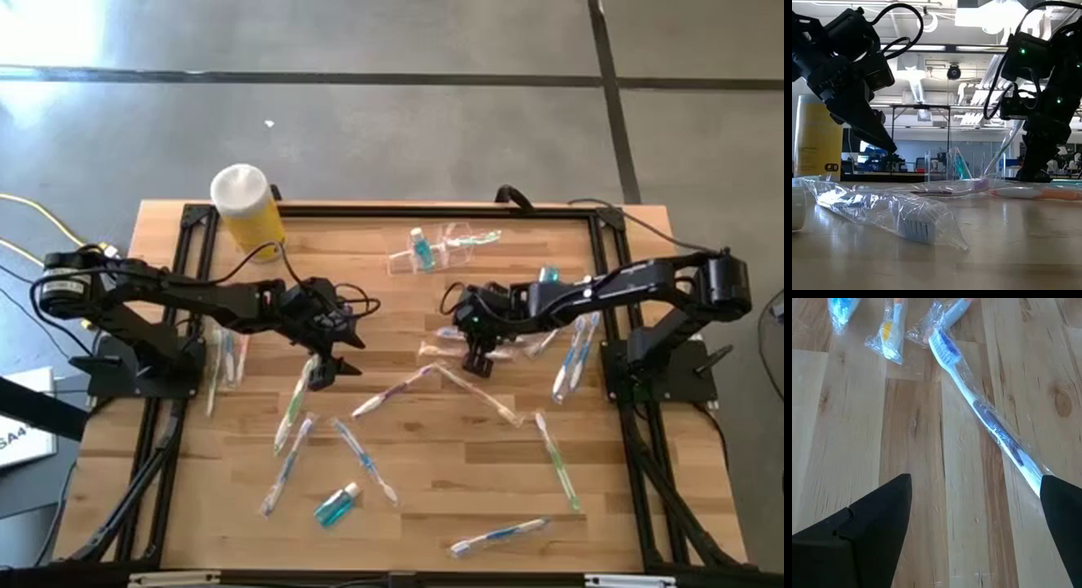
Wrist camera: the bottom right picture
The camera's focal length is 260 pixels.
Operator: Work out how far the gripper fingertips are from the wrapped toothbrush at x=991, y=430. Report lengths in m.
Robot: approx. 0.09 metres
